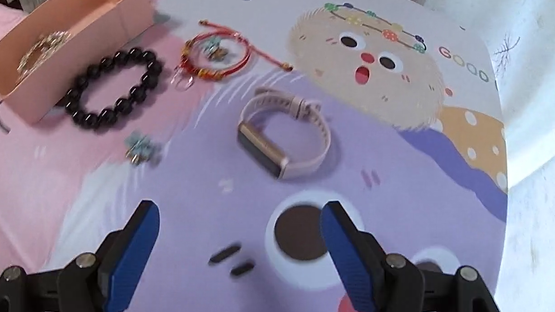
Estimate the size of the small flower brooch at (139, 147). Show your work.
Actual size ≈ 2.2 cm
Edges: (128, 159), (149, 138)
Size in pixels = √((149 − 128)² + (159 − 138)²) = 30 px
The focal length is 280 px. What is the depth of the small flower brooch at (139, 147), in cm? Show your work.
Depth = focal length × actual size ÷ size in pixels = 280 × 2.2 ÷ 30 = 20.5 cm
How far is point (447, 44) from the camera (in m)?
0.268
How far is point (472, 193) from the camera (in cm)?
17.1
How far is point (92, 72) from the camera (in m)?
0.231
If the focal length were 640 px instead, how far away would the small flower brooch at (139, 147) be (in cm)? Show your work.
Depth = focal length × actual size ÷ size in pixels = 640 × 2.2 ÷ 30 = 46.9 cm
